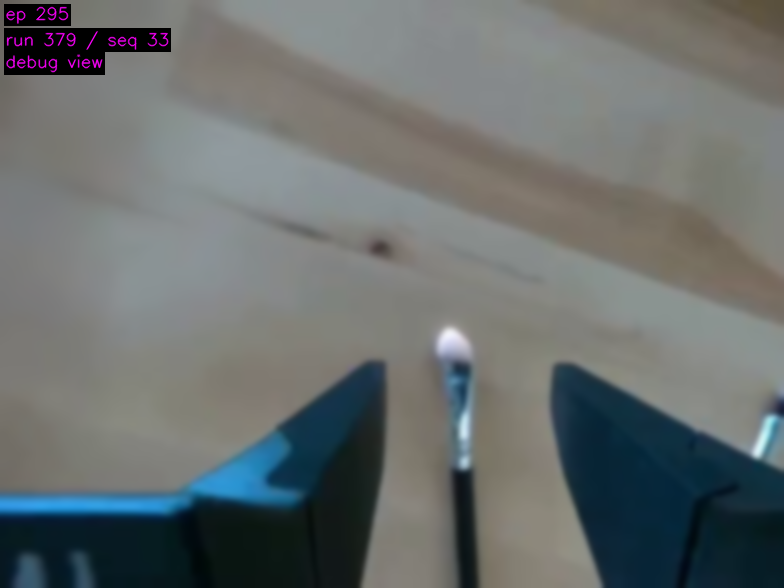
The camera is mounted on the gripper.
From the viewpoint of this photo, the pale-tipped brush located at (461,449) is 0.147 metres away.
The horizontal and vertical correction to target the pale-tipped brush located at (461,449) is 0.002 metres to the left and 0.034 metres down.
